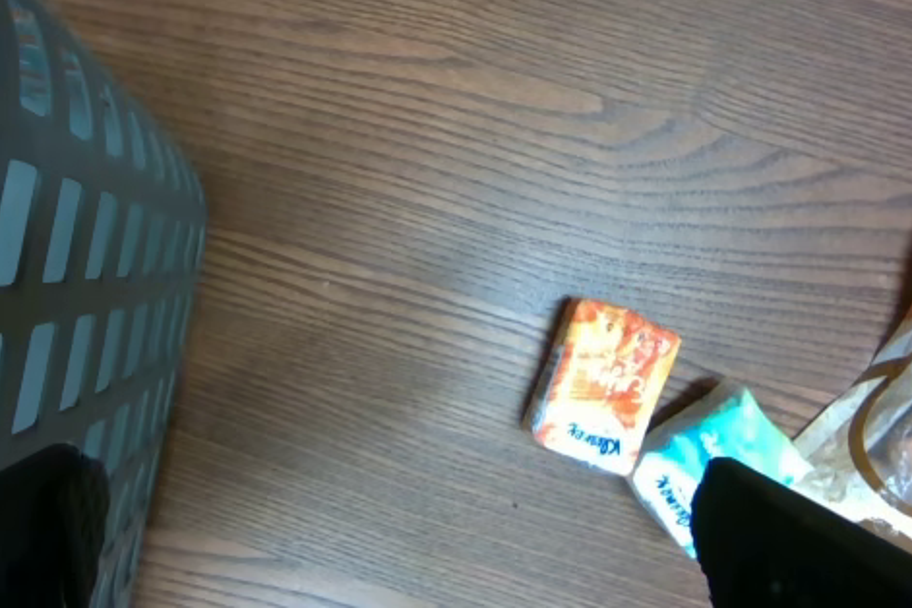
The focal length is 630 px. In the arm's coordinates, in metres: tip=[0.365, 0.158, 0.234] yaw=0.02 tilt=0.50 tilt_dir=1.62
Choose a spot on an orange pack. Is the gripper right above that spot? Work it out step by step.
Orange pack: at (612, 353)
Where the gripper would land: (397, 344)
Offset right in the picture ≈ 0.106 m
Offset up in the picture ≈ -0.001 m
Picture right, in the arm's axes = (cos(yaw), sin(yaw)) = (cos(0.02), sin(0.02)) = (1.000, 0.020)
Picture up, in the arm's axes = (-sin(yaw), cos(yaw)) = (-0.020, 1.000)
Move = offset right × picture right + offset up × picture up = 0.106 × (1.000, 0.020) + (-0.001) × (-0.020, 1.000) = (0.106, 0.001) m
New position = tip + move = (0.365, 0.158) + (0.106, 0.001) = (0.471, 0.159) m
Distance to move = √(0.106² + 0.001²) = 0.106 m
Lined up (within 0.02 m)? 0.106 ≥ 0.02, so no
